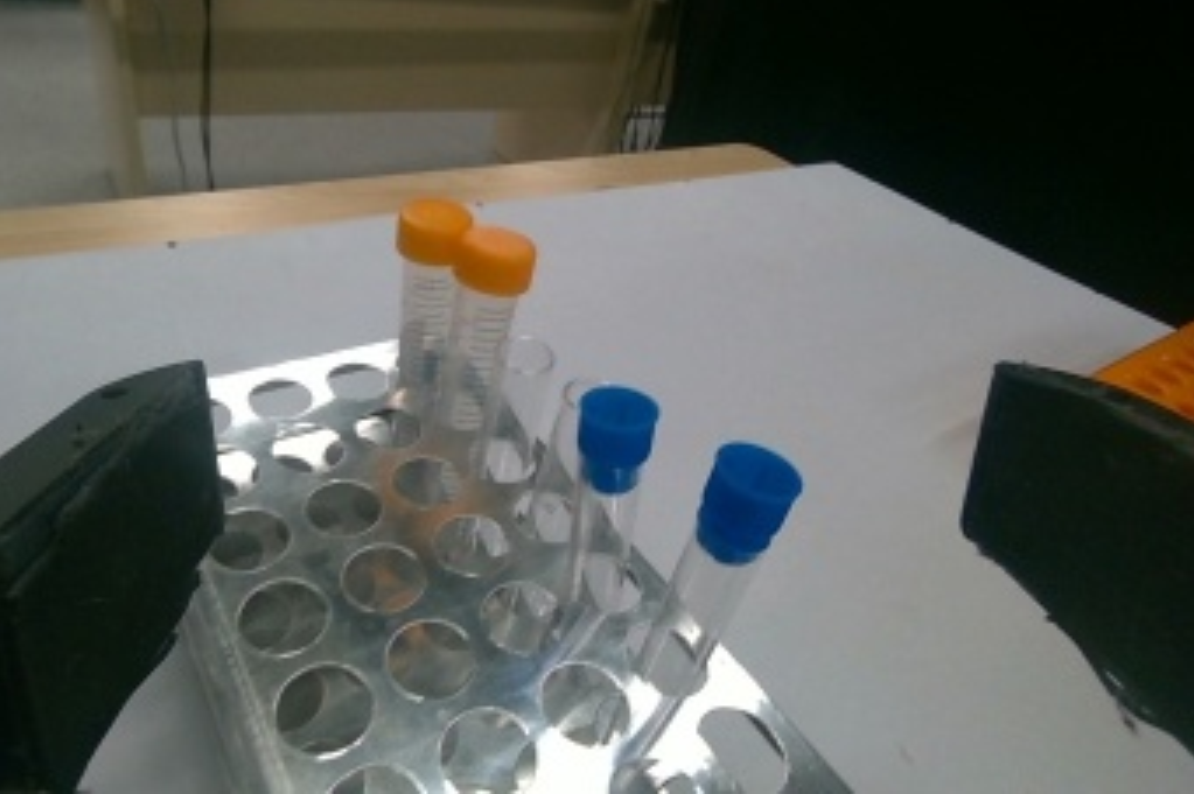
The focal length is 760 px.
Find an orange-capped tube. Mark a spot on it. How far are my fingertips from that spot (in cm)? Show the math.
Where the fingertips would meet: at (578, 387), depth ≈ 11.2 cm
Orange-capped tube: at (435, 222), depth ≈ 20.7 cm
Ahead = object depth - fingertip depth = 20.7 - 11.2 = 9.5 cm
Right of the fingertips ≈ -3.0 cm
Down from the fingertips ≈ -4.3 cm
Total distance = √(ahead² + right² + down²) = √(9.5² + (-3.0)² + (-4.3)²) = 10.9 cm
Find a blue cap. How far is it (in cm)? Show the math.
Position in the image: (751, 491)
Opposite edges: (715, 559), (768, 452)
Apparent span = √((768 - 715)² + (559 - 452)²) = 119 px
True span ≈ 2.3 cm
Depth = focal length × true span / apparent span = 760 × 2.3 / 119 = 14.7 cm
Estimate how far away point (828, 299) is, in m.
0.491
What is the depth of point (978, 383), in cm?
43.3
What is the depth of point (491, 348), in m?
0.213
